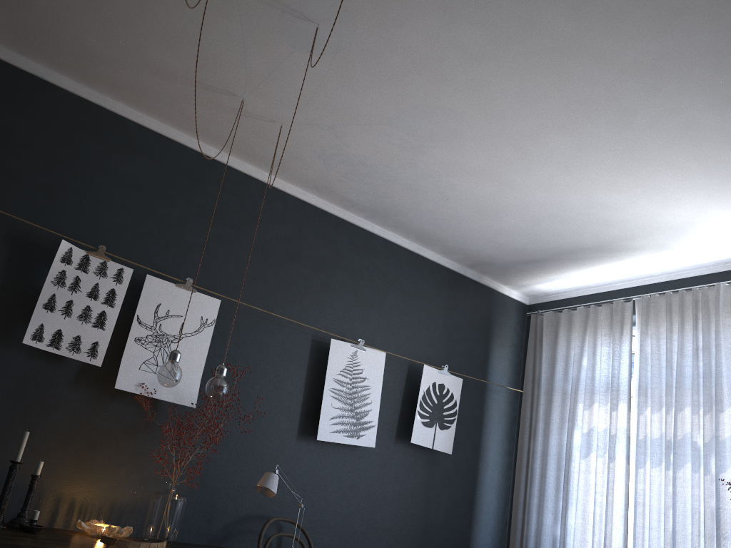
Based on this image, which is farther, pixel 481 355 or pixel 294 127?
pixel 481 355

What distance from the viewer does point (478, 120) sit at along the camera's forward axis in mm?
3227

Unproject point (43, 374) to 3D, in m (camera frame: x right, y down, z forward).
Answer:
(-1.63, 0.46, 3.22)

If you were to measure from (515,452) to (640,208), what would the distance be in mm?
2338

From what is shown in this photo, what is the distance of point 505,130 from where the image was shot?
10.7ft

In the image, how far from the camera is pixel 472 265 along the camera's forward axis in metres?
5.08

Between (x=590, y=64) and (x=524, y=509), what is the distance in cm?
331

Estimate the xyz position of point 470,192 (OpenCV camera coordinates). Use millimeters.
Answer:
(657, -573, 3952)

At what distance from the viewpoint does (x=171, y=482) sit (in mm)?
3297

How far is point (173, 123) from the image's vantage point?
3.77 metres

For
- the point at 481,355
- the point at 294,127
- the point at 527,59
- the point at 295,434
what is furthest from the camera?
the point at 481,355

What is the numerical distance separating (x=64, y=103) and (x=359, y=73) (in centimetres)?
170

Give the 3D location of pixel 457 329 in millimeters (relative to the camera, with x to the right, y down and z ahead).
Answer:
(735, 359, 5032)

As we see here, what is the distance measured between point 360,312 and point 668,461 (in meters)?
2.19

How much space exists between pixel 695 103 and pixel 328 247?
7.90ft

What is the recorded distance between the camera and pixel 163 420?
3.54 meters

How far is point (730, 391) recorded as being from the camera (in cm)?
384

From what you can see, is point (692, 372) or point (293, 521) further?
point (692, 372)

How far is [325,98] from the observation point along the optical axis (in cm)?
328

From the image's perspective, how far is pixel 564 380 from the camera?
15.8 ft

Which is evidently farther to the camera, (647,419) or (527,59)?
(647,419)

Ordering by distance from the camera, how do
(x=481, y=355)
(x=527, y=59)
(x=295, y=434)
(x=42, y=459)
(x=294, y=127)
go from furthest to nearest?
(x=481, y=355)
(x=295, y=434)
(x=294, y=127)
(x=42, y=459)
(x=527, y=59)

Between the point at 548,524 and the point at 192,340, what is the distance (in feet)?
9.39
